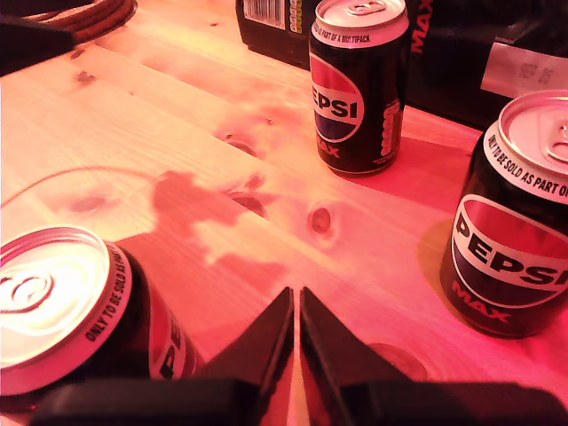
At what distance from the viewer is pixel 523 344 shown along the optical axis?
21.5cm

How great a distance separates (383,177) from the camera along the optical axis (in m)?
0.311

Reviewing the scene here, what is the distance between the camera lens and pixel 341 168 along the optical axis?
30.9 centimetres

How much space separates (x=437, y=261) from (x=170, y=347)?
17.5cm

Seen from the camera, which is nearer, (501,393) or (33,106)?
(501,393)

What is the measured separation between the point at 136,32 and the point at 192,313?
0.455 metres

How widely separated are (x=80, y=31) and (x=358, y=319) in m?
0.542

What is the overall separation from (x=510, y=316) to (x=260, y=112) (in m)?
0.278

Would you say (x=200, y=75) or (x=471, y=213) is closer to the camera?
(x=471, y=213)

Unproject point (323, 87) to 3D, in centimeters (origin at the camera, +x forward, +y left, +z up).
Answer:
(26.6, -2.2, 8.4)

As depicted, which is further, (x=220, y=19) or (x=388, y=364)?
(x=220, y=19)

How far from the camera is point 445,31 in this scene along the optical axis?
0.998 feet

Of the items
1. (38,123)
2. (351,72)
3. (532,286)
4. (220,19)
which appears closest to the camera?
(532,286)

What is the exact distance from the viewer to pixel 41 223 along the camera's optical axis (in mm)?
318

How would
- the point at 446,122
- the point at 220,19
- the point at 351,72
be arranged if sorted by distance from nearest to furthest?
the point at 351,72
the point at 446,122
the point at 220,19

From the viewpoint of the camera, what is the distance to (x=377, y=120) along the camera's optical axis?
273mm

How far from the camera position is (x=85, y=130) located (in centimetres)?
40.0

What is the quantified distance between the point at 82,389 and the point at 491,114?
0.338 metres

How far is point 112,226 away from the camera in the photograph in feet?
1.007

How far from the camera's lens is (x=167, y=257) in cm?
28.1

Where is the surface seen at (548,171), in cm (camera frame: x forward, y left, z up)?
(14.5, -9.3, 1.6)

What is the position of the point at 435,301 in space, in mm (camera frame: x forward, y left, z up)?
(237, -86, -51)

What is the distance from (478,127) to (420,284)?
164 millimetres
